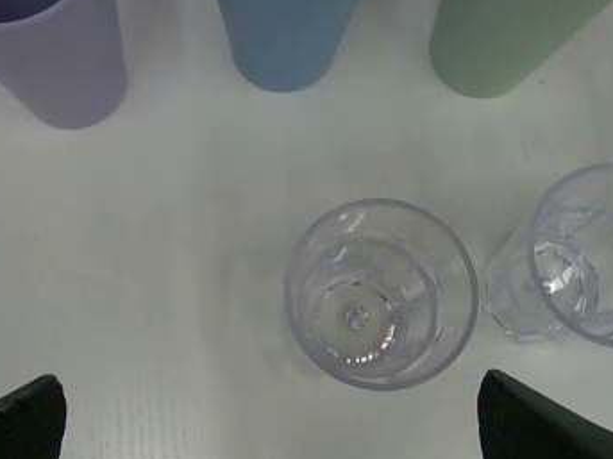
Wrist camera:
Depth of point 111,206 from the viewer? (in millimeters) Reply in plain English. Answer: That's 392 millimetres.
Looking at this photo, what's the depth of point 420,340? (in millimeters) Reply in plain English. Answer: The depth is 362 millimetres.
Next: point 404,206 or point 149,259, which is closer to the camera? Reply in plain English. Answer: That's point 404,206.
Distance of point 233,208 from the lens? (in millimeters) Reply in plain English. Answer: Its depth is about 397 millimetres.
